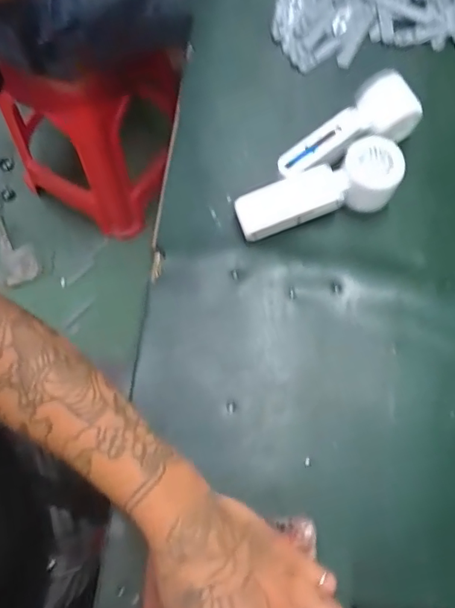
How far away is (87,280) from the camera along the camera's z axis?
128.8 cm

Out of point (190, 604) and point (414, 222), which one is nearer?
point (190, 604)

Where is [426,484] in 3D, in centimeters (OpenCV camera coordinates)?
(17.8, 16.1, 42.7)

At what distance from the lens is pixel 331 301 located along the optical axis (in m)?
0.480

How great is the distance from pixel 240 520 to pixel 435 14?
613mm

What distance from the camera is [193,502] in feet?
1.116

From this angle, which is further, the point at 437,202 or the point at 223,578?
the point at 437,202

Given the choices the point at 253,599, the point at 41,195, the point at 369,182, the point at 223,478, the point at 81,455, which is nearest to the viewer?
the point at 253,599

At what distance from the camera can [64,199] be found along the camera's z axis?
126.3 cm

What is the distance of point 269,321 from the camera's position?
47.5cm

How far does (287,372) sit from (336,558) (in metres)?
0.162

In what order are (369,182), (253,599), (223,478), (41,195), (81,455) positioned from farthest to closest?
(41,195)
(369,182)
(223,478)
(81,455)
(253,599)

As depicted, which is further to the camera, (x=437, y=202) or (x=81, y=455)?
(x=437, y=202)

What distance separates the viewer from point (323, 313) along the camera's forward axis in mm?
476

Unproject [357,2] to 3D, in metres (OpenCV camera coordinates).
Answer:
(0.160, -0.370, 0.593)

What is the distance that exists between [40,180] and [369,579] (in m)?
1.145

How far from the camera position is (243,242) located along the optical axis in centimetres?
48.6

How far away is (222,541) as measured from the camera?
0.328 meters

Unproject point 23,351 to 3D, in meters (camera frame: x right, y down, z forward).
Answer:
(-0.160, 0.037, 0.376)

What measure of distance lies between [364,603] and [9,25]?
0.896 meters

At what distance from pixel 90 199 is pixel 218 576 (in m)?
1.087

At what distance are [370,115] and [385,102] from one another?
0.73 inches

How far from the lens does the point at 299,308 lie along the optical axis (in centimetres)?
47.8
